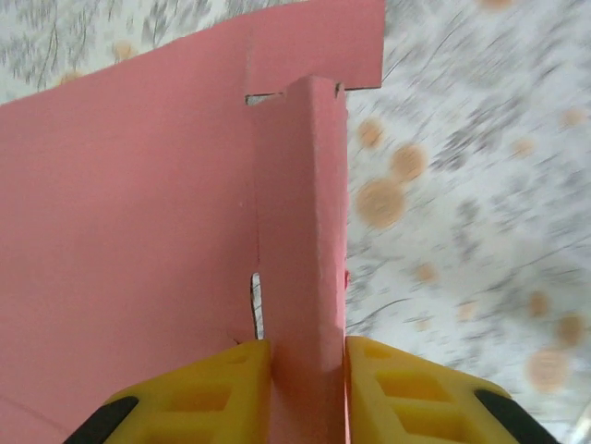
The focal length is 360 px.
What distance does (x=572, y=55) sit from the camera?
31.7 centimetres

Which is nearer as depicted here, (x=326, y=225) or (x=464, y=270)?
(x=326, y=225)

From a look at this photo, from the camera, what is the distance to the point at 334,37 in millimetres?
116

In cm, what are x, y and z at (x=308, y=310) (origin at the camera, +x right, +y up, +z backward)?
(0.2, -2.0, -8.1)

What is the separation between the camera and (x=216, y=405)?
0.234 ft

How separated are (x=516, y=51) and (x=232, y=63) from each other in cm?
30.0

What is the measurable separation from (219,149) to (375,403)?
0.308 feet

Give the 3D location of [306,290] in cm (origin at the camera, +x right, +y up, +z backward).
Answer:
(0.2, -1.5, -8.1)

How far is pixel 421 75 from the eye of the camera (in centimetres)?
29.4

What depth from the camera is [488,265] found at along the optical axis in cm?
29.7

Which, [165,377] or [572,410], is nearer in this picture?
[165,377]

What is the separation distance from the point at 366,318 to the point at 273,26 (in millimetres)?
222

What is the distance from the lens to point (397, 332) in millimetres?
283

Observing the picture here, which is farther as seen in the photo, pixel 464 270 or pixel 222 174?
pixel 464 270

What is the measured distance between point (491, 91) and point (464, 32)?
0.05m

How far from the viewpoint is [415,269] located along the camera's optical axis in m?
0.29

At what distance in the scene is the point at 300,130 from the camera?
79 mm
